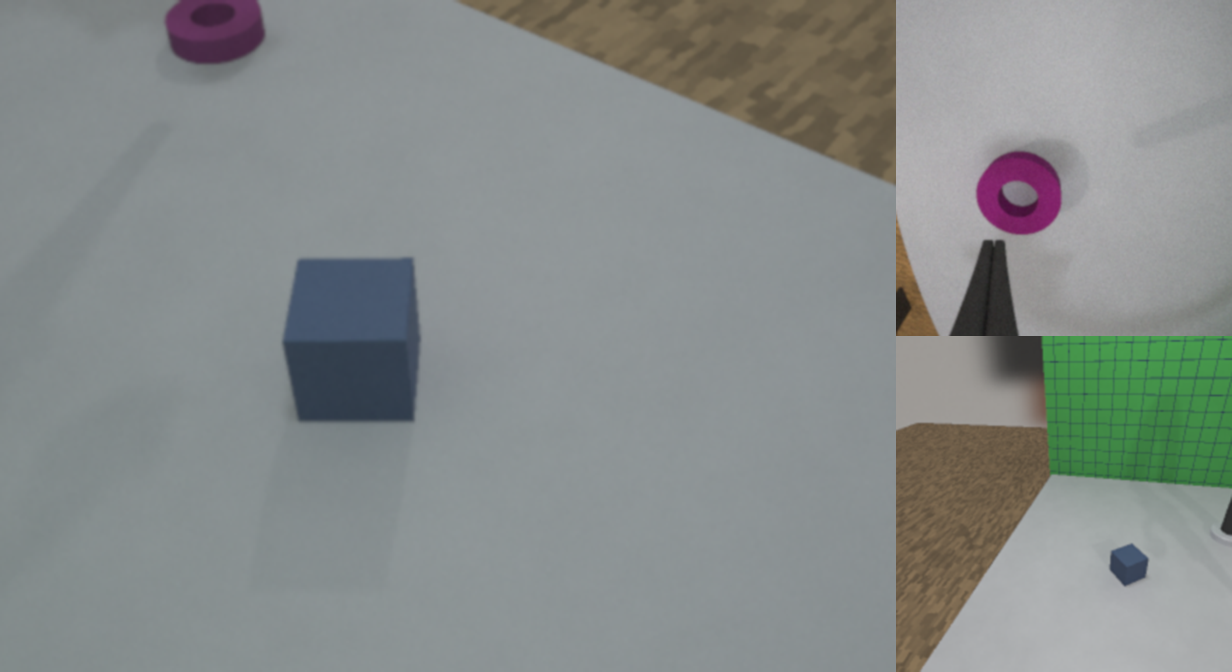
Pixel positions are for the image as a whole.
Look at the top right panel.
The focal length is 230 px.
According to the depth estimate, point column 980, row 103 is 0.162 m from the camera.
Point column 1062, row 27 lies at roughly 0.146 m from the camera.
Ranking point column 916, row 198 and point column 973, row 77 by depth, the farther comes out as point column 916, row 198.
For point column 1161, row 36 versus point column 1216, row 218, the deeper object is point column 1216, row 218.
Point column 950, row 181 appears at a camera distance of 0.184 m.
